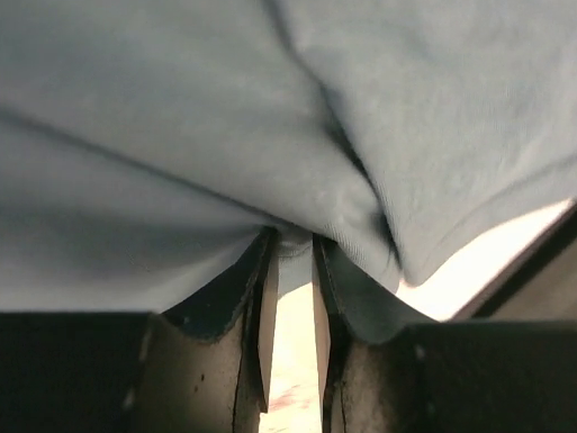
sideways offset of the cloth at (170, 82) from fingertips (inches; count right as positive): -1
